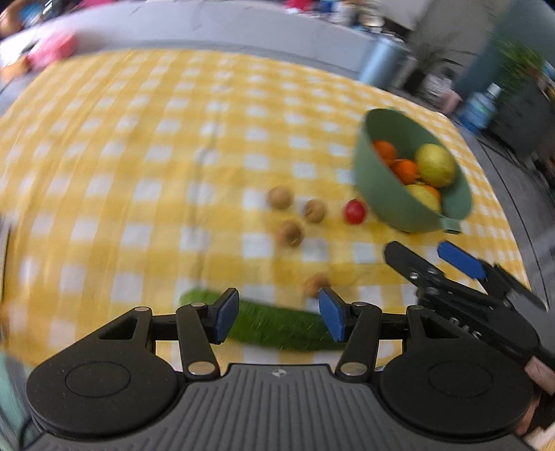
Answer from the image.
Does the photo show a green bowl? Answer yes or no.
yes

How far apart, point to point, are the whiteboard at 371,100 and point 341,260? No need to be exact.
not in the image

